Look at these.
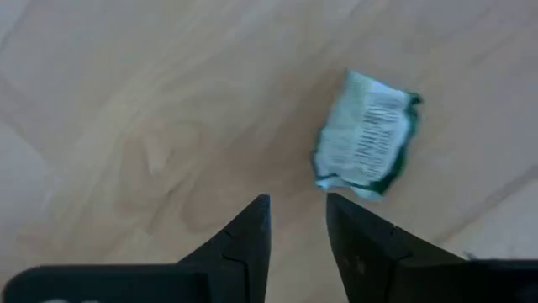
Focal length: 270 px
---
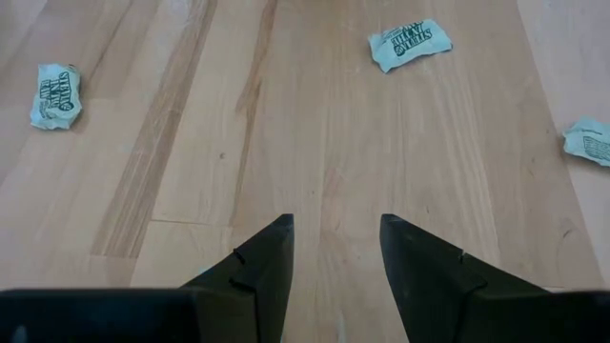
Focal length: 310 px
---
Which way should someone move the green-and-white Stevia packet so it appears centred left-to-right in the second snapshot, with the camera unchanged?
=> Right.
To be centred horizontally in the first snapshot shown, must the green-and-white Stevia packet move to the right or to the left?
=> Left.
